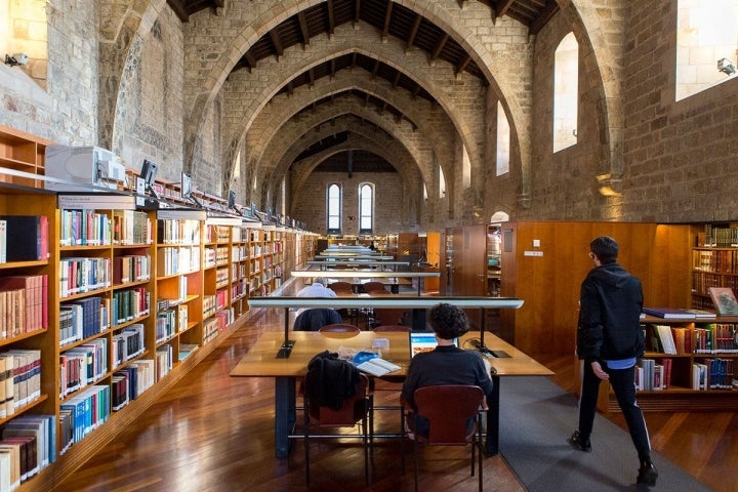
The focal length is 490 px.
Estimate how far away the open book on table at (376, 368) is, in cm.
331.4
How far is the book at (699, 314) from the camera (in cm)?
460.2
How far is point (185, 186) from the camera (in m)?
6.883
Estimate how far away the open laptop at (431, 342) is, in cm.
346.5
